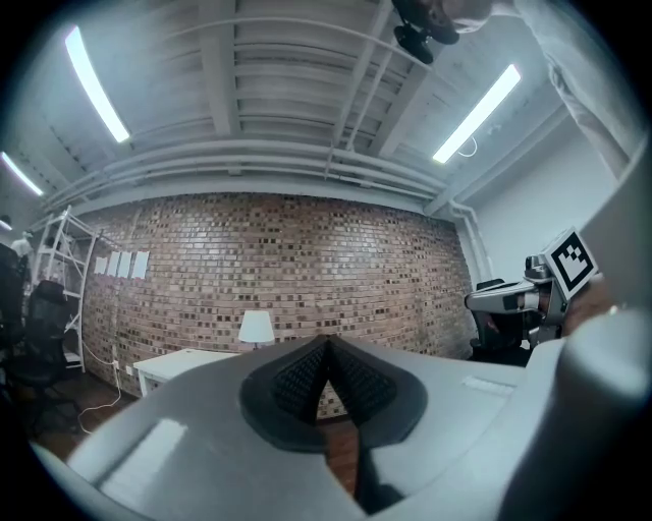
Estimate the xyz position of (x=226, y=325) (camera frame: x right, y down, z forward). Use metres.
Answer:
(-0.840, 0.551, 1.122)

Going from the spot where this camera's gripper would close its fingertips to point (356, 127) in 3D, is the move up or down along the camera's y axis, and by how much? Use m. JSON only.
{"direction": "up", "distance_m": 1.294}

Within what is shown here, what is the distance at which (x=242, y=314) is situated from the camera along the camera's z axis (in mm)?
1184

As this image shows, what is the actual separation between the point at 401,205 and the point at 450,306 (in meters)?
1.632

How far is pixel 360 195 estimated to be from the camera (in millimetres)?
1924

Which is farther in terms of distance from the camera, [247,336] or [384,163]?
[384,163]

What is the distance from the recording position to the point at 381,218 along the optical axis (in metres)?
1.889

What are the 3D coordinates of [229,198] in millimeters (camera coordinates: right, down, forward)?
(-1063, -685, 1482)

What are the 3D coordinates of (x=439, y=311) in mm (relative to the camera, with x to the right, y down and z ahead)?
(1472, 667, 1671)

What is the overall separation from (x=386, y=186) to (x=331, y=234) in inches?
39.17

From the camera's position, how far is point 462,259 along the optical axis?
2124mm

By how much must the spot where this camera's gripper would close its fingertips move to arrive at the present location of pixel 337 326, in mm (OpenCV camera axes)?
(103, 550, 1232)

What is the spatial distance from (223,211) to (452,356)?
3.338 metres

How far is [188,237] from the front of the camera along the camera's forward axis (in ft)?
4.092

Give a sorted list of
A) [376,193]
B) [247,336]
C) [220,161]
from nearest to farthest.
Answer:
[247,336] < [220,161] < [376,193]

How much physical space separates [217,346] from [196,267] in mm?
745

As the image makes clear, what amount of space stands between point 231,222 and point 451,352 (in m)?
3.109

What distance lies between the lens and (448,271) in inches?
76.27

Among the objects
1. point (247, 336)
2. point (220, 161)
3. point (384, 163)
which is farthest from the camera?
point (384, 163)

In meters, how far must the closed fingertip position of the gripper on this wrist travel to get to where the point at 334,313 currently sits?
1.339

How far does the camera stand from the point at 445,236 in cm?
217.3

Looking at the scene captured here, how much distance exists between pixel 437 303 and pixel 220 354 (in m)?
2.411

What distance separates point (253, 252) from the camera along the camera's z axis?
137.0cm

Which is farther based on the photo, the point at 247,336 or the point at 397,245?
the point at 397,245

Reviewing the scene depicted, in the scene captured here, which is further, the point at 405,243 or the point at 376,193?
the point at 376,193

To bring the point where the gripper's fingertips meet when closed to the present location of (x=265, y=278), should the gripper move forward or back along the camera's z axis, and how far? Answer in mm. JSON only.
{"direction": "forward", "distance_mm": 1216}

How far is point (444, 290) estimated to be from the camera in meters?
1.800
